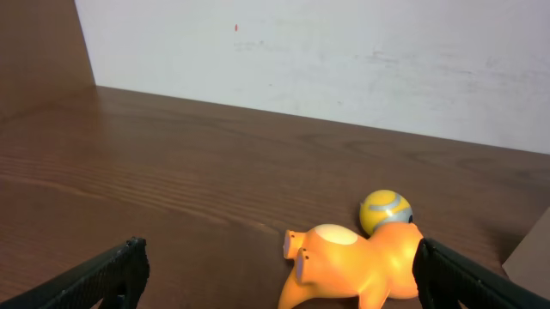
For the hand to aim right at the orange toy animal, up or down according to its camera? Down.
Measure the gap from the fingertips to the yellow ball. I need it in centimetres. 23.8 cm.
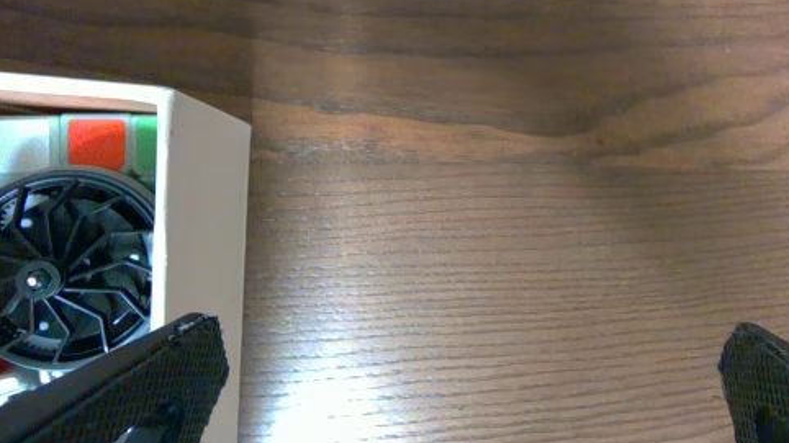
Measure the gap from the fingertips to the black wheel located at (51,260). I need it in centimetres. 10.7 cm.
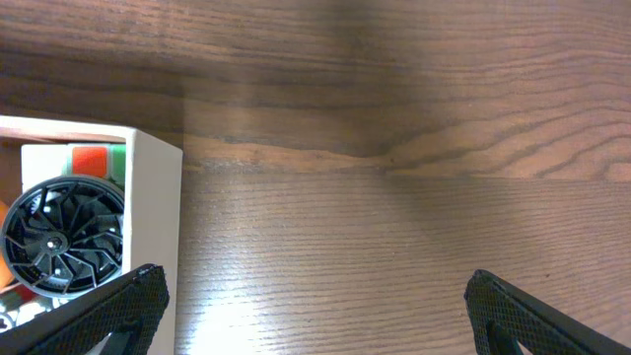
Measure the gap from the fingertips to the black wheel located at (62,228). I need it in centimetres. 11.0 cm.
